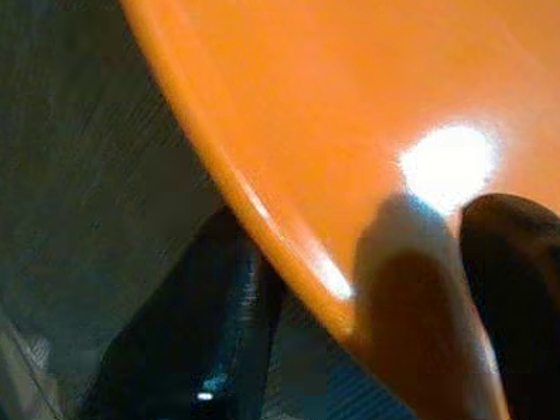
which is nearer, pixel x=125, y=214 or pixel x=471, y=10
Pixel x=125, y=214.
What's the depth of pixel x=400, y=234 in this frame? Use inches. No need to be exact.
4 inches.
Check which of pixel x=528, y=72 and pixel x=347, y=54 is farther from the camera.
Pixel x=528, y=72.
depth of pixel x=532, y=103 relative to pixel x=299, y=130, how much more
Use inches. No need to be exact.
2 inches.
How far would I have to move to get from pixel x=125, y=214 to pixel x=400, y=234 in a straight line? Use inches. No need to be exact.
2 inches.
